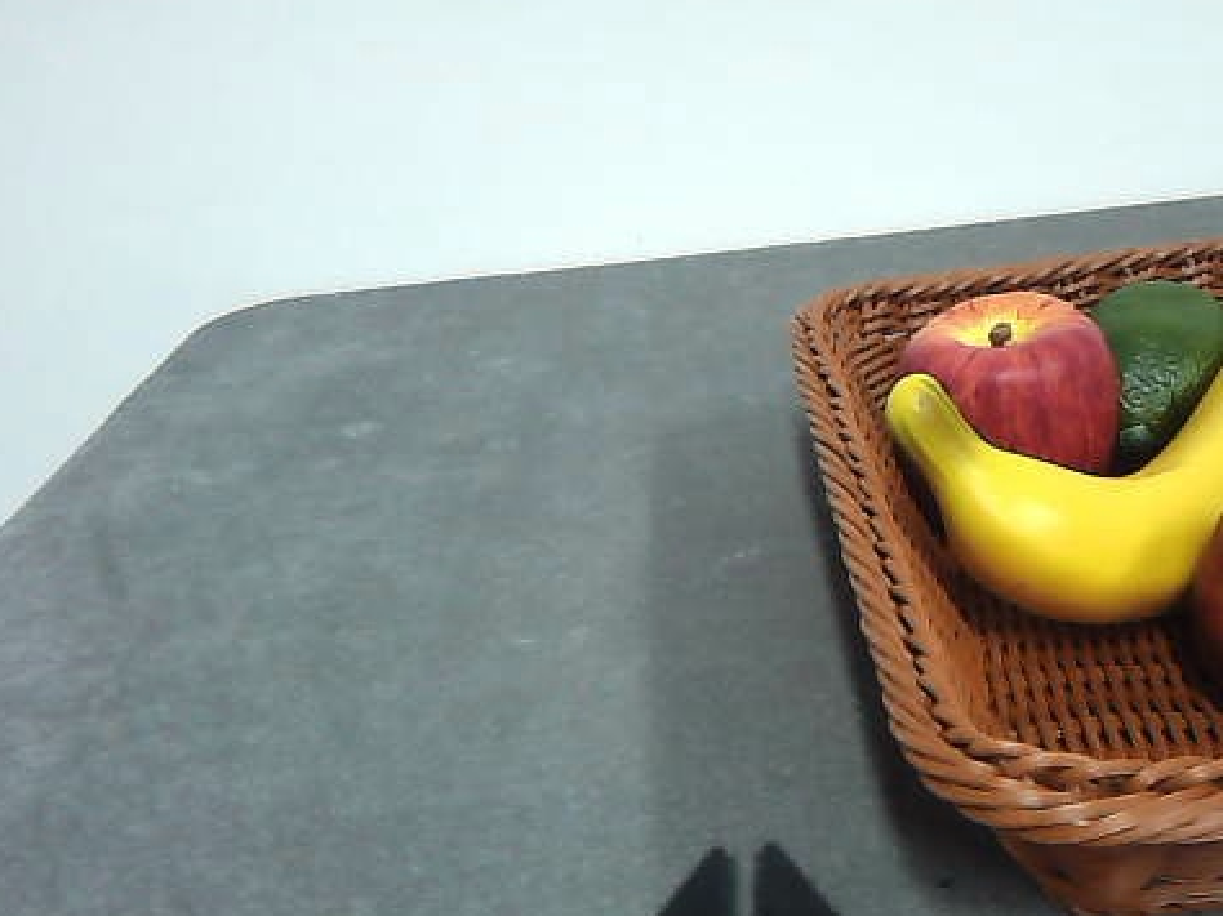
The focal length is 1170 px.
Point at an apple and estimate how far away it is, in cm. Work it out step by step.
Pixel: (1023, 365)
Edges: (911, 338), (1117, 397)
Apparent span = √((1117 - 911)² + (397 - 338)²) = 214 px
Actual span ≈ 6.4 cm
Depth = focal length · actual span / apparent span = 1170 · 6.4 / 214 = 35.0 cm
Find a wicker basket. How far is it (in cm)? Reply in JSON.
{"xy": [1144, 798], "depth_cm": 20.5}
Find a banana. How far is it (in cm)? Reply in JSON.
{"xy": [1084, 548], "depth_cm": 29.8}
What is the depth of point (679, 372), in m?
0.55
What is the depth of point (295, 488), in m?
0.48
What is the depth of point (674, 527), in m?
0.42
